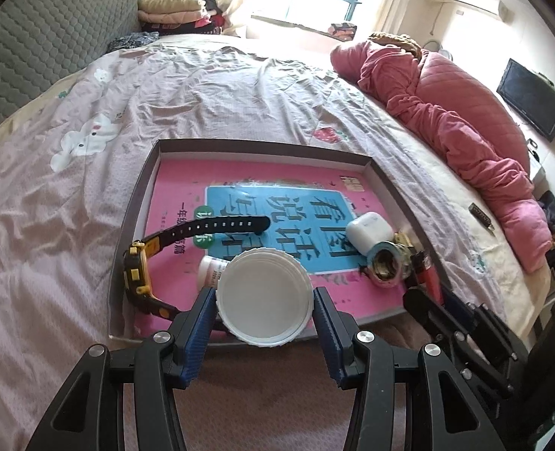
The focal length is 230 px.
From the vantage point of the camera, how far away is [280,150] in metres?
0.288

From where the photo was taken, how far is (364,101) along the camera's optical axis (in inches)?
23.32

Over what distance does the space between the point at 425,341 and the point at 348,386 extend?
0.612 ft

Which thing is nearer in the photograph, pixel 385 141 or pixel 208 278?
pixel 208 278

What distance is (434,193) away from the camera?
0.381 metres

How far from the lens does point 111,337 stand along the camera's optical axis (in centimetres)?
9.9

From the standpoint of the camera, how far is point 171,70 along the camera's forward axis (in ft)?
1.522

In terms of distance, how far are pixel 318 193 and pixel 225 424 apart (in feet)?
0.830

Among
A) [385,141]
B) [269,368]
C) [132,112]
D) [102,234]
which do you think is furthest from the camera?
[385,141]

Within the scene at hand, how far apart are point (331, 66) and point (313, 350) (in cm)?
118.6

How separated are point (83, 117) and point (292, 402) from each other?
1.642 feet

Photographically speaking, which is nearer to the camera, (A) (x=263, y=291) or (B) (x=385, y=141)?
(A) (x=263, y=291)

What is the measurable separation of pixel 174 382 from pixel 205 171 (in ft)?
0.766

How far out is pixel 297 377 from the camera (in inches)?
5.71

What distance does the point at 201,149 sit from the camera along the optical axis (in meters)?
0.260

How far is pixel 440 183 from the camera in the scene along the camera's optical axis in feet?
1.493

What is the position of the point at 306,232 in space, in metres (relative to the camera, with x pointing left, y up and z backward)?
(-0.028, -0.007, -0.229)

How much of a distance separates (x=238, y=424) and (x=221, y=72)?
2.199 feet

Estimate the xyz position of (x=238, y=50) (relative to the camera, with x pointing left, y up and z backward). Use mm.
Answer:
(139, 677, -705)

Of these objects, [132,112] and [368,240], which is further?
[132,112]

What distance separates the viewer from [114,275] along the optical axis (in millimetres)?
127

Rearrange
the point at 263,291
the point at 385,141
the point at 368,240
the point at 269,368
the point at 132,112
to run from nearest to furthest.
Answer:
the point at 263,291 < the point at 269,368 < the point at 368,240 < the point at 132,112 < the point at 385,141

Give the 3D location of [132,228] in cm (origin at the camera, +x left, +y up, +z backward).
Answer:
(12.1, -0.2, -16.7)
